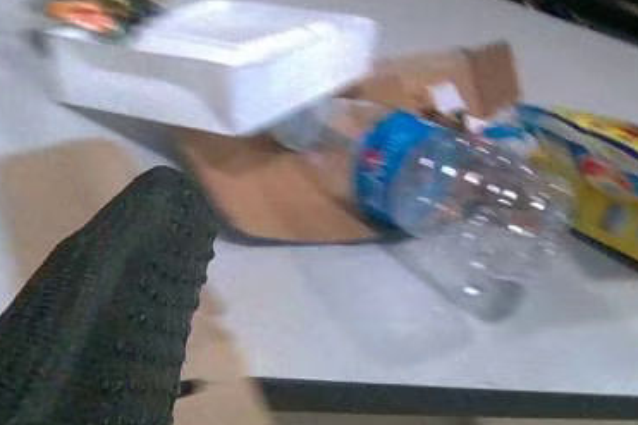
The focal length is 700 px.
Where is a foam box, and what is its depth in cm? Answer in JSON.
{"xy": [226, 67], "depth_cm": 27.3}
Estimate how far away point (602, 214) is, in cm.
38.5
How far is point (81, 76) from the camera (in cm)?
29.7
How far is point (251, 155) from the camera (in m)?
0.318
